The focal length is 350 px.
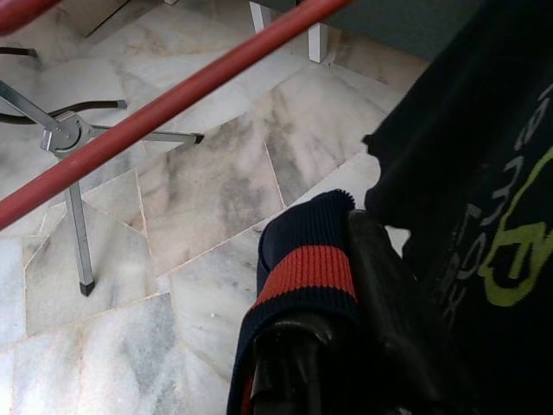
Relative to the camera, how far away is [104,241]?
2.733 feet

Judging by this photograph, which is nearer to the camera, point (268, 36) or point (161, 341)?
point (268, 36)

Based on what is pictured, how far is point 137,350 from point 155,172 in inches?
16.57

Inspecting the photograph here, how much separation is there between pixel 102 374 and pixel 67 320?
0.495ft

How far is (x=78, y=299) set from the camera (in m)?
0.78

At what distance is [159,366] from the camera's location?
2.293 feet

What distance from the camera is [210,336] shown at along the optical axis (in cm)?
70.7

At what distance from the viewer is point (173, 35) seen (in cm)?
108.7

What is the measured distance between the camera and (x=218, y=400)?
656mm

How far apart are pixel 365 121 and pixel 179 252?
540 millimetres

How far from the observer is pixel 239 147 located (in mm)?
886

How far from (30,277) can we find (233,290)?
500mm

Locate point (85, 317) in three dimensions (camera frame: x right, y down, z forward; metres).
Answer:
(-0.423, 0.250, 0.764)

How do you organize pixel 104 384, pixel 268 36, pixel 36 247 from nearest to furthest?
pixel 268 36 → pixel 104 384 → pixel 36 247

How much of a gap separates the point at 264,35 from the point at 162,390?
0.74 m

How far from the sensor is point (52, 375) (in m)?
0.73

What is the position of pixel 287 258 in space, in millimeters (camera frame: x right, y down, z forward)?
(2, 11, 69)

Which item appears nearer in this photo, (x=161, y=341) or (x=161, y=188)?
(x=161, y=341)

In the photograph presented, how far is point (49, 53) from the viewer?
113.7cm

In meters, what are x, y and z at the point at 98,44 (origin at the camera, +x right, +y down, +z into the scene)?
(-0.578, -0.512, 1.120)

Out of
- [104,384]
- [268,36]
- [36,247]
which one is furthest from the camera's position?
[36,247]

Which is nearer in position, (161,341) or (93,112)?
(161,341)

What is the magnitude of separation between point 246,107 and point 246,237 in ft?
1.19
